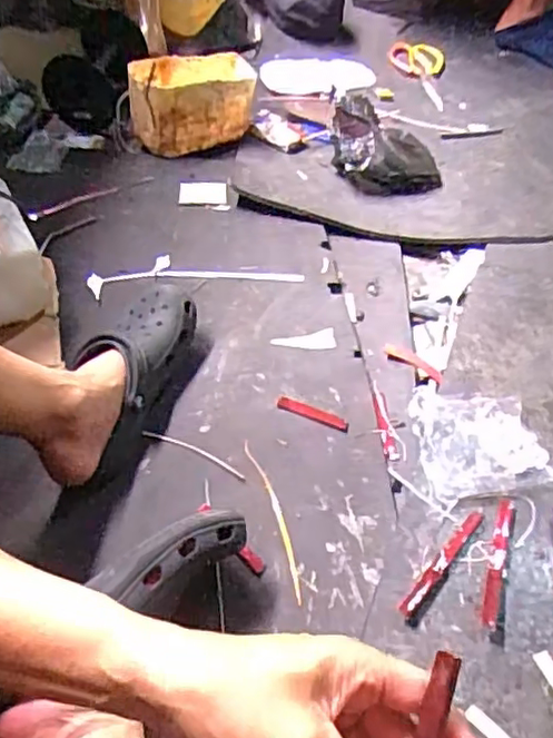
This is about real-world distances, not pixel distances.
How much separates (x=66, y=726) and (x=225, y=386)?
38.5 cm

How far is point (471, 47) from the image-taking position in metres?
1.466

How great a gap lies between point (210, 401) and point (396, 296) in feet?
1.037

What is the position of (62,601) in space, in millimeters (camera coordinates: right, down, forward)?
(-103, 112, 320)

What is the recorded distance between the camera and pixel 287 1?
1.284 meters

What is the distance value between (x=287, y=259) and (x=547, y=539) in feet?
1.566

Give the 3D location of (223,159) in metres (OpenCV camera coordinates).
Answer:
(-0.083, -0.320, 1.052)

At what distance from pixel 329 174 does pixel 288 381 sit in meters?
0.470

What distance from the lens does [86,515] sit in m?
0.702

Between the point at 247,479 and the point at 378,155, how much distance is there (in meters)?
0.603

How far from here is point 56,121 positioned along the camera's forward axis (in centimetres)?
103.8

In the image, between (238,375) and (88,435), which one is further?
(238,375)

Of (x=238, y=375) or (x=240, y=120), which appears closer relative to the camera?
(x=238, y=375)

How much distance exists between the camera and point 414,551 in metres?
0.657

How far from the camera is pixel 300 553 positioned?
661mm

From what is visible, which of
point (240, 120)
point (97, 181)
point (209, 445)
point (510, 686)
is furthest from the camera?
point (240, 120)

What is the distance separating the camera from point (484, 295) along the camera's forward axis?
923mm

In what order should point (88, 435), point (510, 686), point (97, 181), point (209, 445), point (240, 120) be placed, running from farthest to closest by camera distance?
point (240, 120)
point (97, 181)
point (209, 445)
point (88, 435)
point (510, 686)

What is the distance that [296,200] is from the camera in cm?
101.3

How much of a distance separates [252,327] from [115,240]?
0.242 m

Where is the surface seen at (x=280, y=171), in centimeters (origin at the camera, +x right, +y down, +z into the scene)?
(0.6, -30.2, 105.8)

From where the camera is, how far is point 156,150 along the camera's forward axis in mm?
1049

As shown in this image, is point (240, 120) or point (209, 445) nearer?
point (209, 445)
